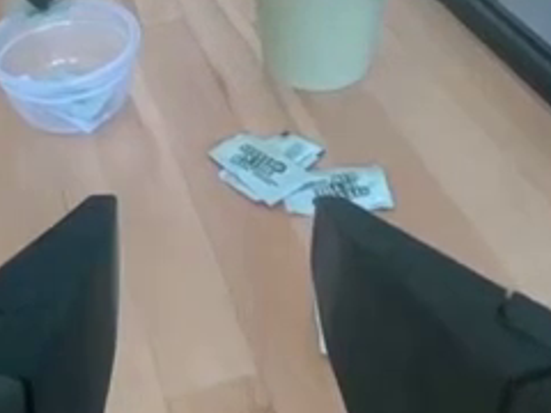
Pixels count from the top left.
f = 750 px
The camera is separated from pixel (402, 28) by twenty-two inches.
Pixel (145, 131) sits nineteen inches from the camera.
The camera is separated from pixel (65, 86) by eighteen inches.
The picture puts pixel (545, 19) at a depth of eighty-five inches.
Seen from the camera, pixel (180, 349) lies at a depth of fifteen inches.
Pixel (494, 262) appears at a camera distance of seventeen inches.
